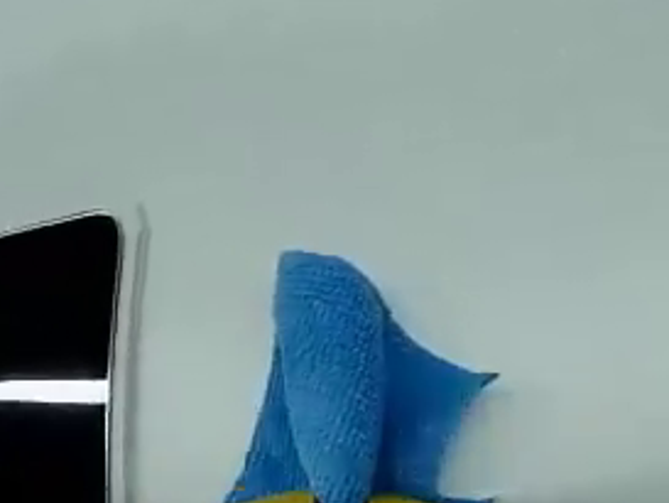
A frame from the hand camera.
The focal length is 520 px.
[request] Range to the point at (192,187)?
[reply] 18.0 cm
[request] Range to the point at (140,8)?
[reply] 23.9 cm
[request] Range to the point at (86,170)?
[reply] 19.9 cm
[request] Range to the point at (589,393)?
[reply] 12.4 cm
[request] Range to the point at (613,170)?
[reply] 14.6 cm
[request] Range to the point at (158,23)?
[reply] 22.8 cm
